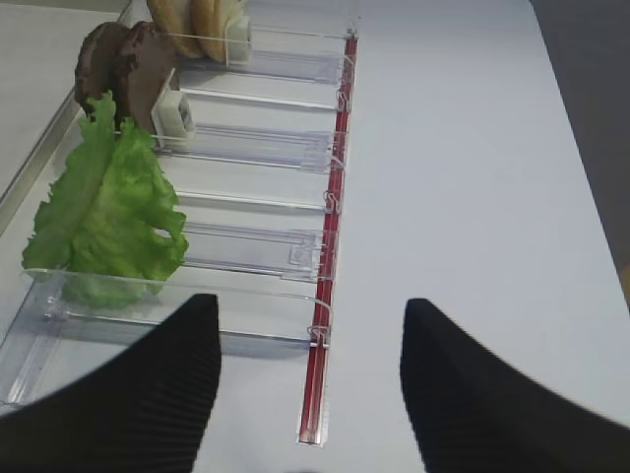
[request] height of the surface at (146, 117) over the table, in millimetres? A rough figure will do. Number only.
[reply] 47
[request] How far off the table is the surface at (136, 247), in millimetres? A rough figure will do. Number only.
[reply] 44
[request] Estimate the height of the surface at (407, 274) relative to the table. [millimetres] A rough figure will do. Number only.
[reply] 0
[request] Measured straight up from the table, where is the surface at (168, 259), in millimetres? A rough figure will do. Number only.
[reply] 42
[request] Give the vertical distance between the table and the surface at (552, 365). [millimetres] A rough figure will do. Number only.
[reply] 0
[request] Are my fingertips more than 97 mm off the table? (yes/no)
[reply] yes
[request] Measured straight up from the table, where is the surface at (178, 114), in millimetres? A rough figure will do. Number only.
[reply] 38
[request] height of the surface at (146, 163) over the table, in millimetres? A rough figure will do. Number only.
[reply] 88
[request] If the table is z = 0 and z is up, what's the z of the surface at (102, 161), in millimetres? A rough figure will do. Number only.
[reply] 78
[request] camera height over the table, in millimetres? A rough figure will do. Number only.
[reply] 285
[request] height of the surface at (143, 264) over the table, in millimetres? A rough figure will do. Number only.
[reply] 35
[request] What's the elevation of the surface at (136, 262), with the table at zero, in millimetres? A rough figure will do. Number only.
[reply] 34
